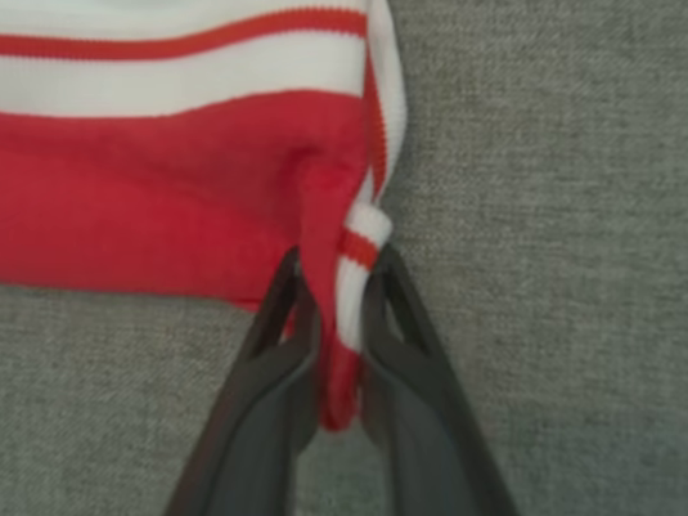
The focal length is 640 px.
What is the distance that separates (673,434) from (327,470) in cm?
5.4

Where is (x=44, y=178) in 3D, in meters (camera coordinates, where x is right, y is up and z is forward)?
(-0.057, 0.015, 0.118)

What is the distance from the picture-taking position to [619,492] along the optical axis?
0.10 meters

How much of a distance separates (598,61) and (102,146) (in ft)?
0.29

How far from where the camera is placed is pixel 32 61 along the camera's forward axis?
118 mm

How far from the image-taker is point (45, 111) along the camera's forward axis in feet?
0.38

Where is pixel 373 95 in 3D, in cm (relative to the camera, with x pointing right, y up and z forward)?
(0.5, 2.7, 10.4)

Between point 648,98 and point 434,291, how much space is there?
0.152 feet

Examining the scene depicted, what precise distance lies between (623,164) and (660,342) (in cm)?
2.8

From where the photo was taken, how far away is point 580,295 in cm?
10.2

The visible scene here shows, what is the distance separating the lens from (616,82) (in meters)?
0.10

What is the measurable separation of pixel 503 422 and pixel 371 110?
5.4 cm

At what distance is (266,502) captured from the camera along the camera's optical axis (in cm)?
6.4

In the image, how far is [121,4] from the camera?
0.12 meters

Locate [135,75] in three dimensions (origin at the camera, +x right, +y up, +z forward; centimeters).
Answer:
(-3.8, 3.4, 11.4)

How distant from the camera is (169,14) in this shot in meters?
0.11

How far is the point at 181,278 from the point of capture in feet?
0.37
